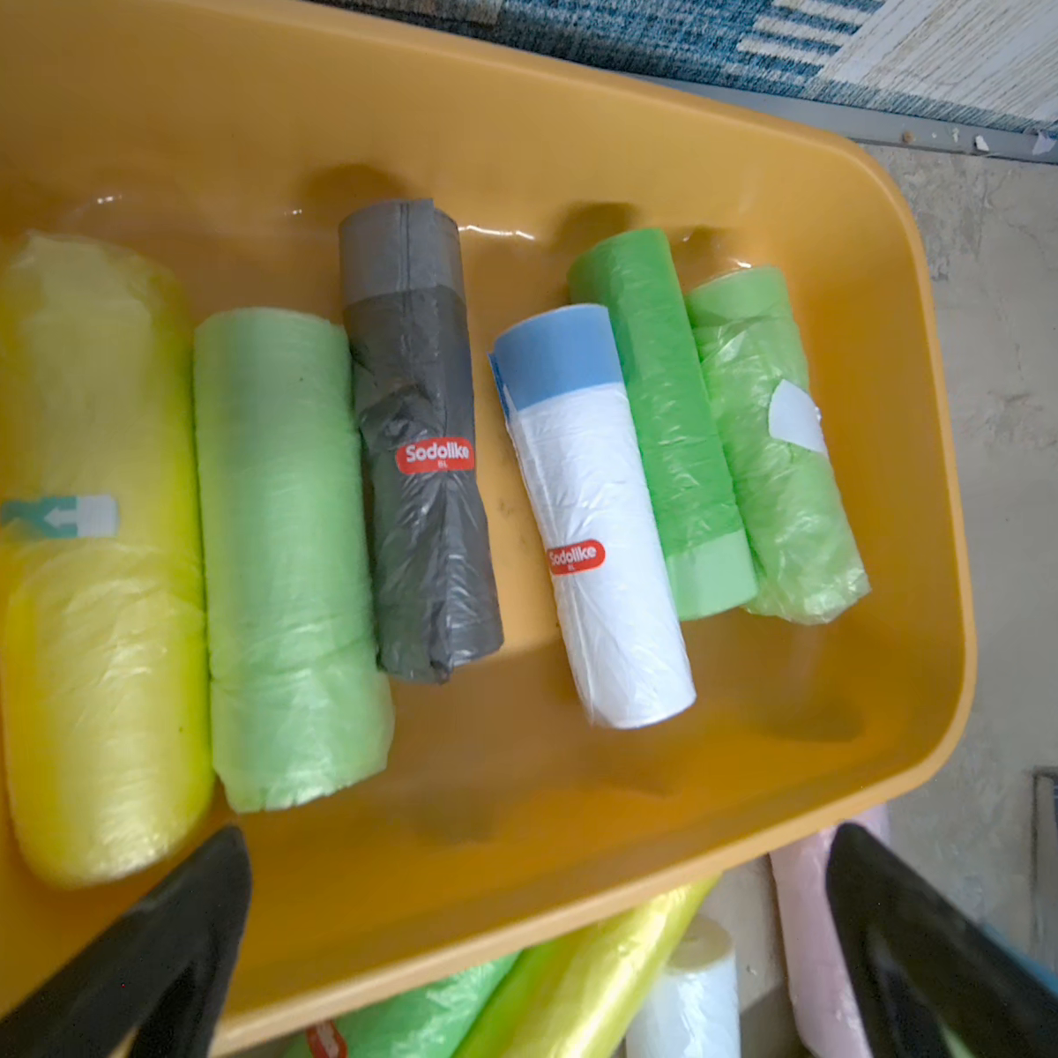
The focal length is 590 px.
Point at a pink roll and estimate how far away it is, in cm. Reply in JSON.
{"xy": [819, 982], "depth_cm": 25.4}
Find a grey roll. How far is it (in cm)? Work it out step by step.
Position in the image: (402, 262)
Opposite edges: (395, 200), (444, 680)
Apparent size = √((444 - 395)² + (680 - 200)²) = 482 px
Actual size ≈ 14.3 cm
Depth = focal length · actual size / apparent size = 590 · 14.3 / 482 = 17.5 cm
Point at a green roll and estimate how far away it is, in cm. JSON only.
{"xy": [301, 707], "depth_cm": 16.4}
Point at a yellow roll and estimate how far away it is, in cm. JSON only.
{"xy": [78, 314], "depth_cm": 15.3}
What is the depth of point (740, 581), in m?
0.232
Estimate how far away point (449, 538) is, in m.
0.187
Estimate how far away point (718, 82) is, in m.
0.341
